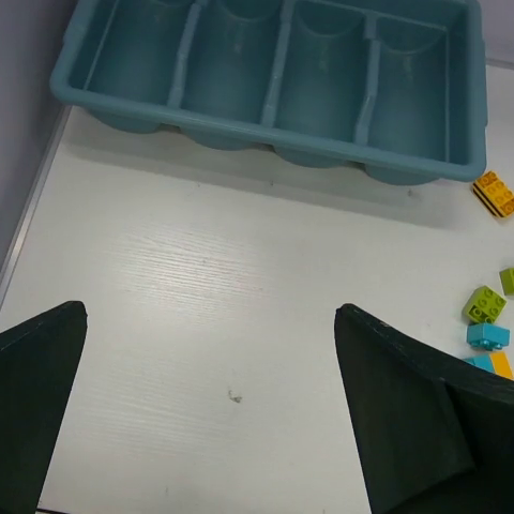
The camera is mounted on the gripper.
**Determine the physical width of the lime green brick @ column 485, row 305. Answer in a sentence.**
Side to side, the width of the lime green brick @ column 485, row 305 is about 36 millimeters.

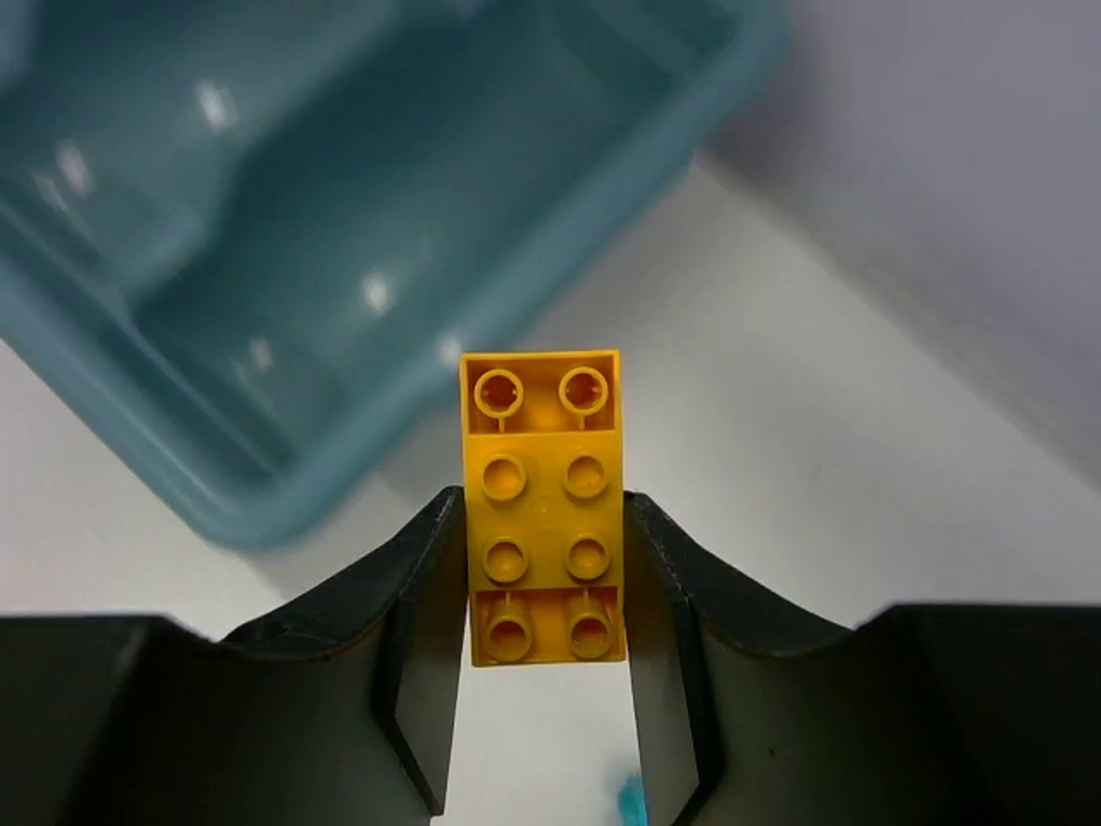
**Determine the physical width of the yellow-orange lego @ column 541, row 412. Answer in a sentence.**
Side to side, the width of the yellow-orange lego @ column 541, row 412 is about 30 millimeters.

